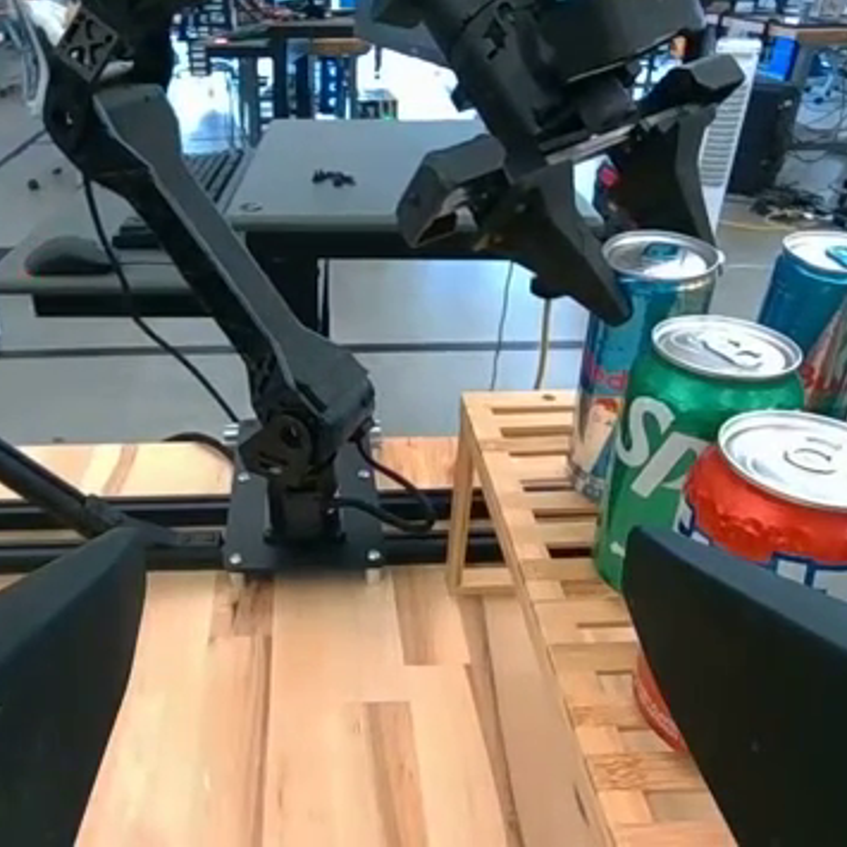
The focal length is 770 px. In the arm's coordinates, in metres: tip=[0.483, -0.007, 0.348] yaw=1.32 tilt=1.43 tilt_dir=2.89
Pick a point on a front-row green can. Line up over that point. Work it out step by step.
Front-row green can: pixel (716, 371)
Where the gripper would land: below the image
Error right in the image ≈ 0.134 m
Error up in the image ≈ 0.169 m
Image right, in the arm's axes = (cos(yaw), sin(yaw)) = (cos(1.32), sin(1.32)) = (0.248, 0.969)
Image up, in the arm's axes = (-sin(yaw), cos(yaw)) = (-0.969, 0.248)
Move = error right · image right + error up · image up = 0.134 · (0.248, 0.969) + 0.169 · (-0.969, 0.248) = (-0.131, 0.172) m
Target = tip + move = (0.483, -0.007) + (-0.131, 0.172) = (0.352, 0.165) m
Length of the move = √((-0.131)² + 0.172²) = 0.216 m
Lined up before moving (within 0.02 m)? 0.216 ≥ 0.02, so no
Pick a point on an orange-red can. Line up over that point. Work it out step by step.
Orange-red can: pixel (800, 485)
Where the gripper would land: below the image
Error right in the image ≈ 0.129 m
Error up in the image ≈ 0.100 m
Image right, in the arm's axes = (cos(yaw), sin(yaw)) = (cos(1.32), sin(1.32)) = (0.248, 0.969)
Image up, in the arm's axes = (-sin(yaw), cos(yaw)) = (-0.969, 0.248)
Move = error right · image right + error up · image up = 0.129 · (0.248, 0.969) + 0.100 · (-0.969, 0.248) = (-0.065, 0.150) m
Target = tip + move = (0.483, -0.007) + (-0.065, 0.150) = (0.418, 0.143) m
Length of the move = √((-0.065)² + 0.150²) = 0.163 m
Lined up before moving (within 0.02 m)? 0.163 ≥ 0.02, so no
